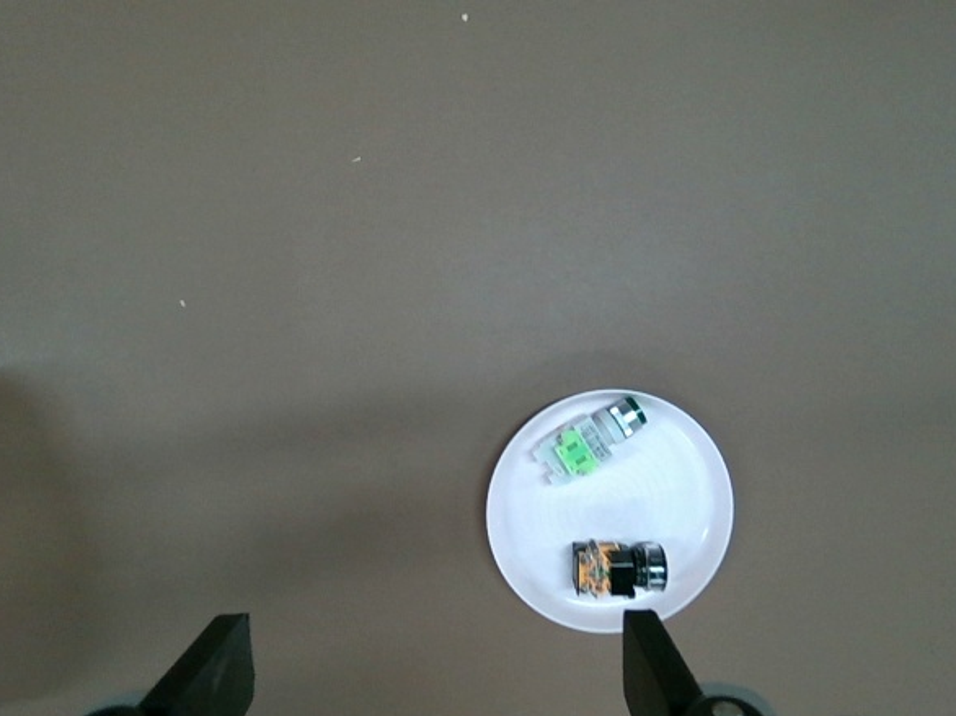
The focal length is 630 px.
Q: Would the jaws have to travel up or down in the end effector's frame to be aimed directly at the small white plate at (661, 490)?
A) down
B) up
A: A) down
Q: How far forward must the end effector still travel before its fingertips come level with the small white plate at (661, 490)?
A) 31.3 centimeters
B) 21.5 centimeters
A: A) 31.3 centimeters
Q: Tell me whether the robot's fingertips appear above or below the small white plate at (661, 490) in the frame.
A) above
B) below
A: B) below
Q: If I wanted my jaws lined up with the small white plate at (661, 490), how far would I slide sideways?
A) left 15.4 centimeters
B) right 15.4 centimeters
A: B) right 15.4 centimeters
